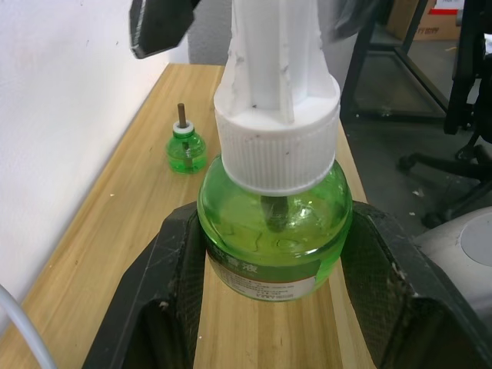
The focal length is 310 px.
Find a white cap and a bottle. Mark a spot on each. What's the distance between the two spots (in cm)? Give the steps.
White cap: at (277, 100), depth ≈ 5.7 cm
Bottle: at (274, 205), depth ≈ 6.7 cm
Difference in the image plane ≈ 2.0 cm
Depth difference = 6.7 - 5.7 = 1.0 cm
Distance = sqrt(difference in the image plane^2 + depth difference^2) = sqrt(2.0^2 + 1.0^2) = 2.2 cm
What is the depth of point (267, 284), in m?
0.079
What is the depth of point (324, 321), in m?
0.225
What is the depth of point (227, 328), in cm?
22.1
